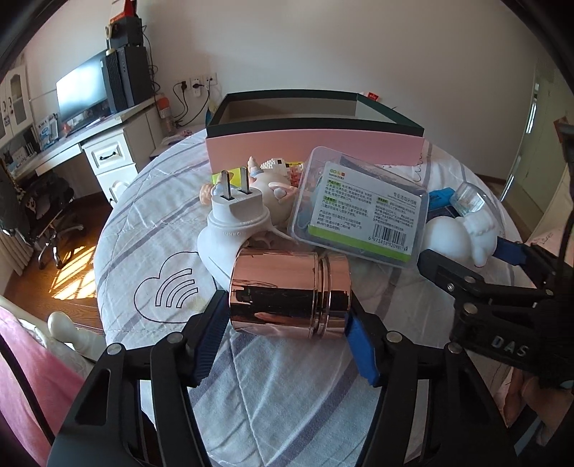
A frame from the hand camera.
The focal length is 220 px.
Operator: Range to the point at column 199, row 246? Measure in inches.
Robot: around 5.1 inches
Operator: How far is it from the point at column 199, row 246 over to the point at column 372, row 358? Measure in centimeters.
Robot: around 11.0 centimeters
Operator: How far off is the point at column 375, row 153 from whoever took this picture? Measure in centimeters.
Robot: around 24.6 centimeters
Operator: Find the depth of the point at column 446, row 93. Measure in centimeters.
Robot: around 112.4 centimeters
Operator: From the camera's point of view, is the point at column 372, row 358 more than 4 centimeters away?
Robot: yes
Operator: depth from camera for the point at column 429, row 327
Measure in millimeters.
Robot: around 108 millimeters
